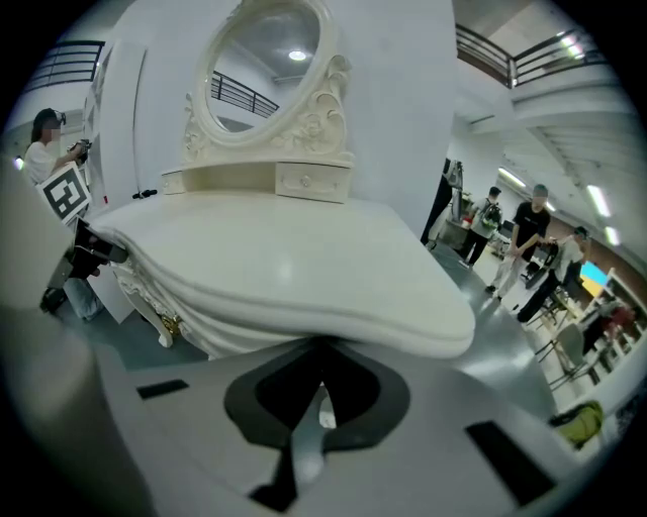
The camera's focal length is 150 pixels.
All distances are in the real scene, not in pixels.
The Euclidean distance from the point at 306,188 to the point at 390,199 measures 10.7 inches.
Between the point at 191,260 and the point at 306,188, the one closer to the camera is the point at 191,260.
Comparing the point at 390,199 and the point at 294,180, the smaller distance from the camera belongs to the point at 294,180.
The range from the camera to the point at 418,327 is 2.8 inches.
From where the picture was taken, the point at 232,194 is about 13.4 inches away.
